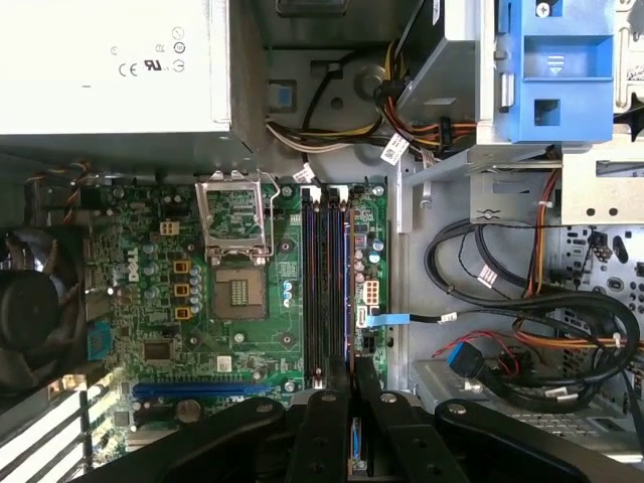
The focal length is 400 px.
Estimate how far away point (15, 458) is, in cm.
24.6
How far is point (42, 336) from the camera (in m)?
0.225
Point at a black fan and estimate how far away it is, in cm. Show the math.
Position in the image: (41, 286)
Edges: (42, 229), (42, 383)
Apparent span = 383 − 229 = 154 px
Real span ≈ 8.8 cm
Depth = focal length × real span / apparent span = 400 × 8.8 / 154 = 22.9 cm
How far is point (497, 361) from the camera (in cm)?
31.3
